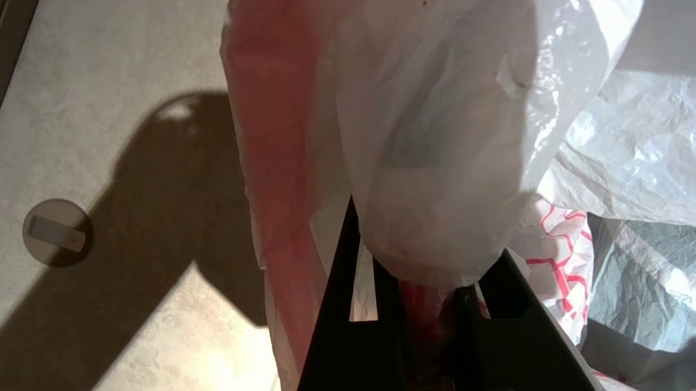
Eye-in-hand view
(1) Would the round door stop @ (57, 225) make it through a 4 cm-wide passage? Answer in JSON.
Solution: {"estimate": false}
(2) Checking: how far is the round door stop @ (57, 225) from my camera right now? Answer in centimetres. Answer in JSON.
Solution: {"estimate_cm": 39.2}
